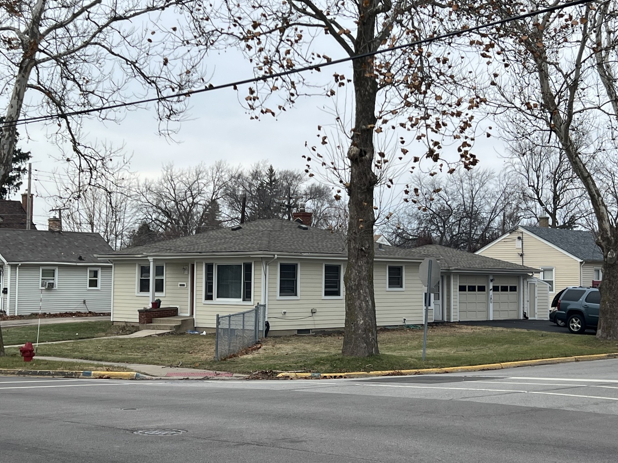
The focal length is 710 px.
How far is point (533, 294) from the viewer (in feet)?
131

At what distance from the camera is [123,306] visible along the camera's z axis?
32161mm

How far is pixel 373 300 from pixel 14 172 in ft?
155

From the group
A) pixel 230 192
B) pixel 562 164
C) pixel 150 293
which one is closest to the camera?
pixel 150 293

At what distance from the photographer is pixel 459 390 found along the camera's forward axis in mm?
13178

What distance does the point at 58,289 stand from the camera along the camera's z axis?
41.7 metres

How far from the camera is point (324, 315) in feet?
95.6

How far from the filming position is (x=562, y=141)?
24260 mm

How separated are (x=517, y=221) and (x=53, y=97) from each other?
55.8 metres

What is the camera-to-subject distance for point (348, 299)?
18.1 metres

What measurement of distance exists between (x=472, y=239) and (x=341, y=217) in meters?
17.0

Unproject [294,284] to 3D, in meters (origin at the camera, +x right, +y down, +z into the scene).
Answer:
(-0.57, 2.13, 28.41)

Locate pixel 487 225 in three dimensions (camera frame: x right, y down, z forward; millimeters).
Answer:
(17211, -571, 68114)

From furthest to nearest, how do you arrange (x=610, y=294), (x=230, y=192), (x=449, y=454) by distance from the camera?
1. (x=230, y=192)
2. (x=610, y=294)
3. (x=449, y=454)

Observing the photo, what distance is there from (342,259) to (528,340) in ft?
26.4

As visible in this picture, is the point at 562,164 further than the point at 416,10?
Yes

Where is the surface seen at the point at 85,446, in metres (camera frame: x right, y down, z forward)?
(-2.45, 2.35, 7.72)

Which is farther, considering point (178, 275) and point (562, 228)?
point (562, 228)

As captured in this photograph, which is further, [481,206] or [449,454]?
[481,206]

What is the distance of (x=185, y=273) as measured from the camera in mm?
30503

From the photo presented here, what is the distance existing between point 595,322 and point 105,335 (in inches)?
805

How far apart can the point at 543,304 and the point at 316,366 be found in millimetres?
26625

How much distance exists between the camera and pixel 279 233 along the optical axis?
1234 inches
